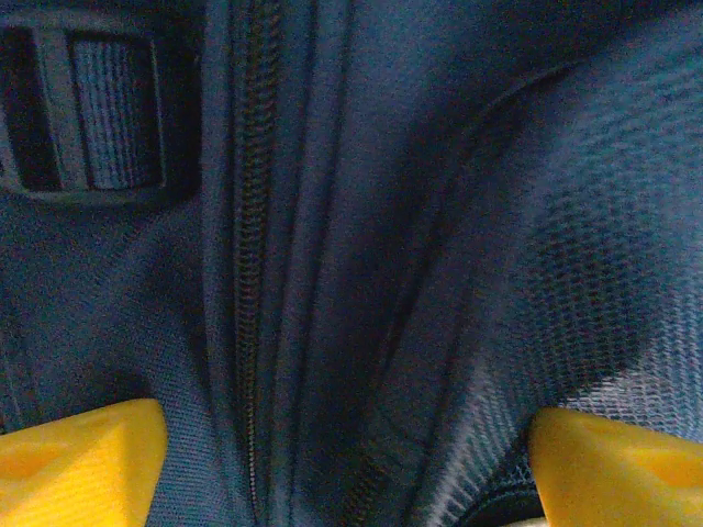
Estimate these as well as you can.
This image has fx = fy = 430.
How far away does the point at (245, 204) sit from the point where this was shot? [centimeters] About 8.5 cm
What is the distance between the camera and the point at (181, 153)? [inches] About 3.5 in
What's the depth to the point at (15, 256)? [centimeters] About 9.4 cm
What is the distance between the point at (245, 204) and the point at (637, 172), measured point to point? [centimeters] About 6.8 cm
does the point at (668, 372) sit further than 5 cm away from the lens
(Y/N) Y
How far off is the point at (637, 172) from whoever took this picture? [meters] About 0.068 m
